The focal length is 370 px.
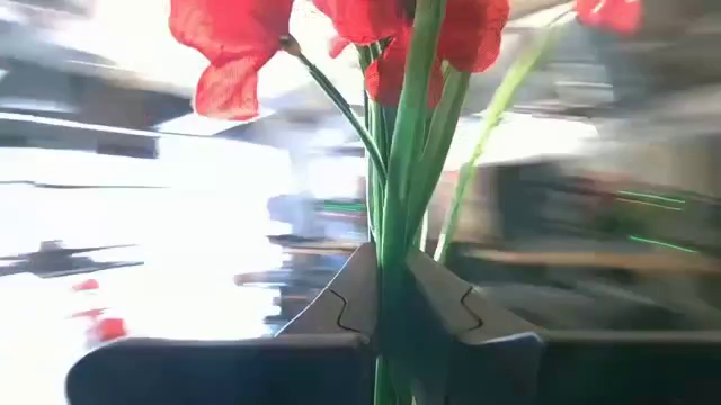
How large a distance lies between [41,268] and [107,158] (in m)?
1.224

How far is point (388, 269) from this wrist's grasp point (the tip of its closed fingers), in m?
0.018

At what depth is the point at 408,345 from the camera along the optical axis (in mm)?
85

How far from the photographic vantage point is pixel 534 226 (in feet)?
8.444

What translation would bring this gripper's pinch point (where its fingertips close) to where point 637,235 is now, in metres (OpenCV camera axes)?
(1.790, 0.220, 2.229)

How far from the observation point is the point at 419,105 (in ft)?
0.293

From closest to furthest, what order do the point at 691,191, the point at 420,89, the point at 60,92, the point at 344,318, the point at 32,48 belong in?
the point at 344,318 < the point at 420,89 < the point at 691,191 < the point at 32,48 < the point at 60,92

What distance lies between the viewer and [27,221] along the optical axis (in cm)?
325.2

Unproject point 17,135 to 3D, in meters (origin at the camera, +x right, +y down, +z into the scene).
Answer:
(-3.151, -0.584, 3.347)

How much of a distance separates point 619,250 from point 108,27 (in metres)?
4.201

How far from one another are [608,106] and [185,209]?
3.960 meters

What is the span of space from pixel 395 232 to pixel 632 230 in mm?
2874

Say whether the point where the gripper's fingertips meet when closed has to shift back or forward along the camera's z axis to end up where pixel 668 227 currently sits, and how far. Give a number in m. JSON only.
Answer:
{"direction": "forward", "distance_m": 2.179}

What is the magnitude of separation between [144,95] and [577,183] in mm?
4349

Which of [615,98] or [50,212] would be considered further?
[50,212]

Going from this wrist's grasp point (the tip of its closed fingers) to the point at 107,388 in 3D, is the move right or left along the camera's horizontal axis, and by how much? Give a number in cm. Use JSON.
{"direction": "left", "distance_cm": 3.5}

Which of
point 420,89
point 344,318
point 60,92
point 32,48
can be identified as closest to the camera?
point 344,318

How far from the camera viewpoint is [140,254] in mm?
3650

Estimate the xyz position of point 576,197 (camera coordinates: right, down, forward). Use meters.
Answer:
(1.501, -0.010, 2.503)

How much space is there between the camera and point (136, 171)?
153.46 inches

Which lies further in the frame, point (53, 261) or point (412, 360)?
point (53, 261)

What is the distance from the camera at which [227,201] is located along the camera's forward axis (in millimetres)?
4019

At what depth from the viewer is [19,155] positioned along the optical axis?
3363mm

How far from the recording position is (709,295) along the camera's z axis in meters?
1.991

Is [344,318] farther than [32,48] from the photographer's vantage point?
No

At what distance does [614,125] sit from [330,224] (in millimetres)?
2516

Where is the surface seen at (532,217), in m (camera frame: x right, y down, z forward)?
(1.237, 0.134, 2.591)
